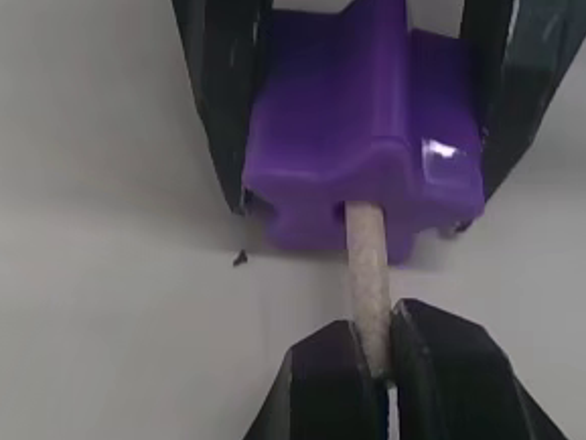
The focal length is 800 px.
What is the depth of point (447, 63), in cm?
10.6
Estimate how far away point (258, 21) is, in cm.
9.8
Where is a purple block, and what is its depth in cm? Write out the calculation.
Location: (361, 114)
Opposite edges: (250, 129), (470, 112)
Size in pixels = sqrt((470 - 250)**2 + (129 - 112)**2) = 221 px
Real size ~ 2.9 cm
Distance = focal length * real size / size in pixels = 800 * 2.9 / 221 = 10.5 cm
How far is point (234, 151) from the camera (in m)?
0.105
